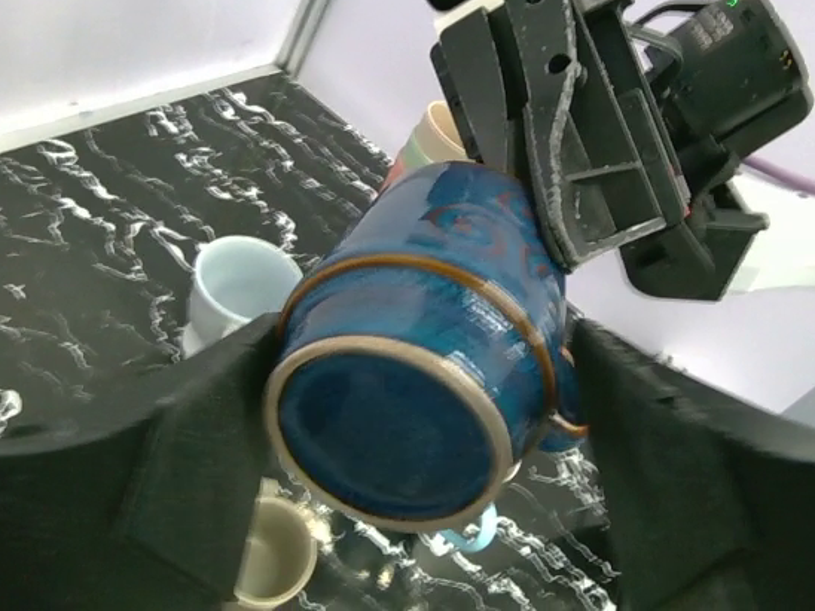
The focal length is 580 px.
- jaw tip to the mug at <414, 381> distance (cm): 4
